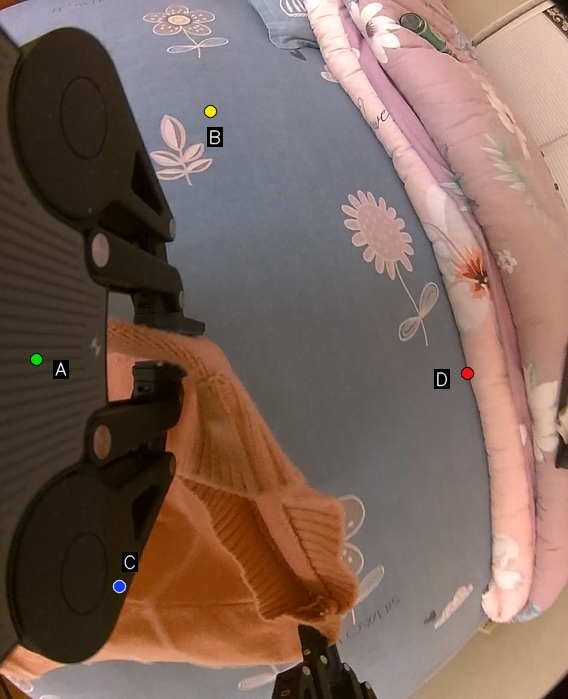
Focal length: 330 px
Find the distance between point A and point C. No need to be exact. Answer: 0.06 m
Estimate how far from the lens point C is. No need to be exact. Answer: 0.06 m
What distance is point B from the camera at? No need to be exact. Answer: 0.36 m
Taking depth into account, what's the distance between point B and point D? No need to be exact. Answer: 0.57 m
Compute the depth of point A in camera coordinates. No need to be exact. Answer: 0.05 m
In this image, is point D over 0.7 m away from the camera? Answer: no
